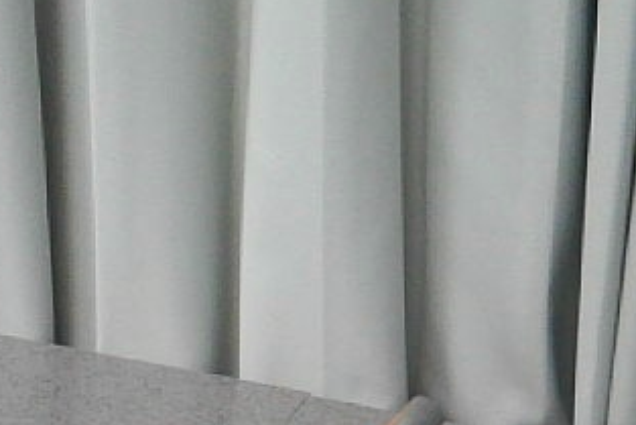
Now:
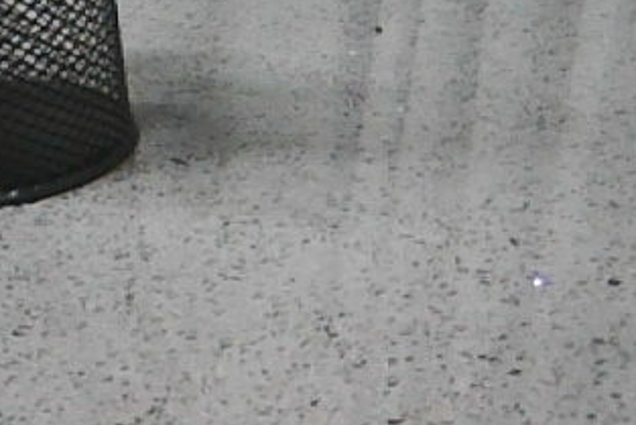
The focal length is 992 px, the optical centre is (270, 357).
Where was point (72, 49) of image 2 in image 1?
out of view
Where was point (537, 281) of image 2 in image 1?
out of view
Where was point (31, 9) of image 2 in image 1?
out of view
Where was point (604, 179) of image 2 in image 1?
out of view
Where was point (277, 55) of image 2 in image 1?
out of view
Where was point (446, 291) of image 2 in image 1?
out of view
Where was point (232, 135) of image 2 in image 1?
out of view
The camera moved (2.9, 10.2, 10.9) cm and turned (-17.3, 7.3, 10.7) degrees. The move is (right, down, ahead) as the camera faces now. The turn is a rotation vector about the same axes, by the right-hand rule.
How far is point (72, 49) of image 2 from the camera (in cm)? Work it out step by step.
In image 1: out of view, so can't triangulate
Depth ≈ 27.5 cm
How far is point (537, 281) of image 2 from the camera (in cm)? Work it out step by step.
In image 1: out of view, so can't triangulate
Depth ≈ 23.6 cm
